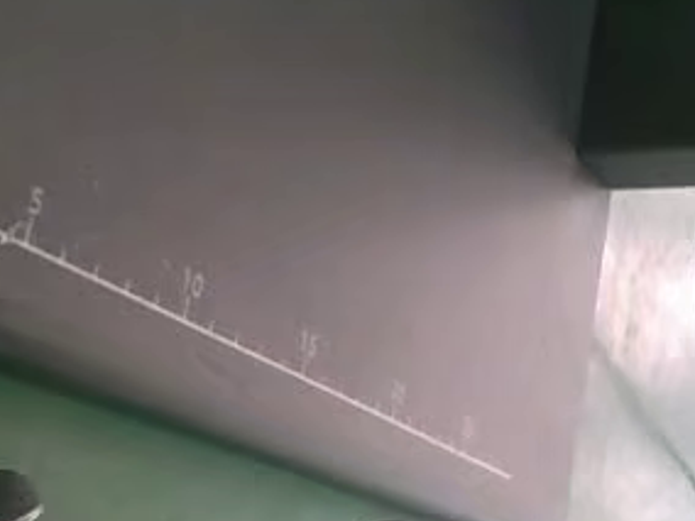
Estimate depth: the point at (400, 157). It's 31.5 cm away.
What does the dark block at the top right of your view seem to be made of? Possibly black plastic or painted metal.
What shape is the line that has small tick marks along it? Long, thin and straight.
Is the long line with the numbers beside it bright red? No, it's whitish.
